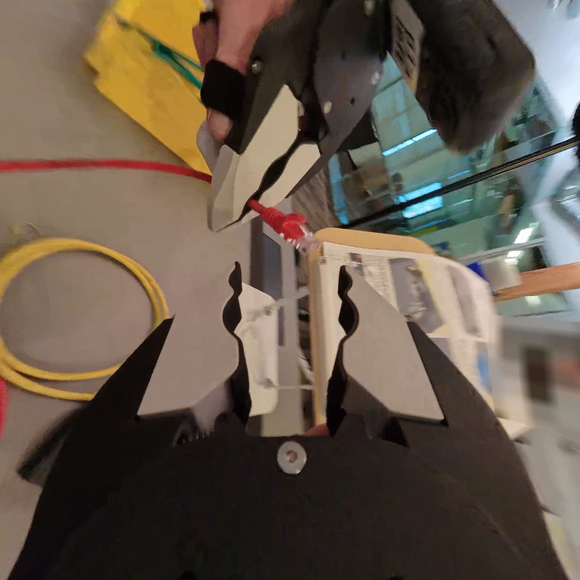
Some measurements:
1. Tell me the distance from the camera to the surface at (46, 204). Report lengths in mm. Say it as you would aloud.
Two hundred thirty-eight millimetres.
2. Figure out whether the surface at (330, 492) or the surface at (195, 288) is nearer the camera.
The surface at (330, 492).
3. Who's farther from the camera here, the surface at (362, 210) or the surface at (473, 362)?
The surface at (362, 210).
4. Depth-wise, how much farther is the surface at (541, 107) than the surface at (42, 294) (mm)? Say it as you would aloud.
Two thousand eight hundred twenty-seven millimetres.
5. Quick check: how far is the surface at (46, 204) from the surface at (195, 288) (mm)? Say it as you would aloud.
One hundred eighty millimetres.
